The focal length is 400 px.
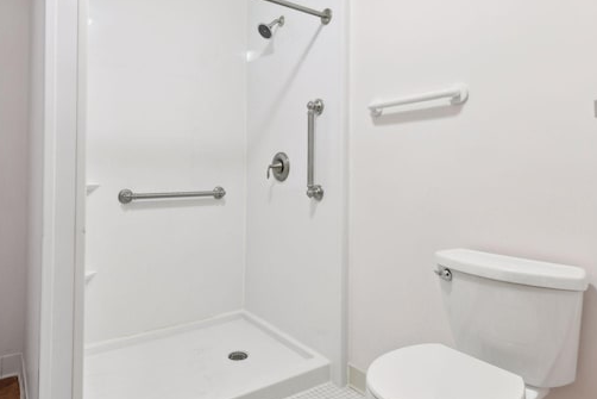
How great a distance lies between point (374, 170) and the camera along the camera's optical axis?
5.68ft

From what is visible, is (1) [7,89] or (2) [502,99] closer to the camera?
(2) [502,99]

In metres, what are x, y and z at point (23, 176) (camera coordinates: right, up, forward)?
(-1.36, 0.11, 1.87)

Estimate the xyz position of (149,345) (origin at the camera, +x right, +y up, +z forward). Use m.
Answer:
(-0.80, -0.78, 2.10)

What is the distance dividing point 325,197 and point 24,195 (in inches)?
58.5

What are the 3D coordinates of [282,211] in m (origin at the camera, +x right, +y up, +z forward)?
(-0.09, -0.06, 2.19)

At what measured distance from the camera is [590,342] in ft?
3.92

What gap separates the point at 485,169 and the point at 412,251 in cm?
42

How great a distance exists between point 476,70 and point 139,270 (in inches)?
72.8

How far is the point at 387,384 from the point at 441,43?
1164 millimetres

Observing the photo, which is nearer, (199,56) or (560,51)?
(560,51)

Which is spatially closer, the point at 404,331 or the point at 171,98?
the point at 404,331

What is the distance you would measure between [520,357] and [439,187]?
0.60 meters

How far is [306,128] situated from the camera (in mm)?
2007

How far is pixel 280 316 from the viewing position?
2.22 m

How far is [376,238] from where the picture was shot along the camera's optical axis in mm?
1734

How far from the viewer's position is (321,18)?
1851 mm

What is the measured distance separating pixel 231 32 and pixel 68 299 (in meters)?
1.85

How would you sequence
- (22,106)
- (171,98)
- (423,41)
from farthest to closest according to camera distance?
(171,98)
(22,106)
(423,41)

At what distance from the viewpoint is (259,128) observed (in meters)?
2.35

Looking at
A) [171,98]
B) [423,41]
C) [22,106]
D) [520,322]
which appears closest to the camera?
[520,322]

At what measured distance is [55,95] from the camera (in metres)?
1.04

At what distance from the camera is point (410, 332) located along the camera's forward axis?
5.32ft
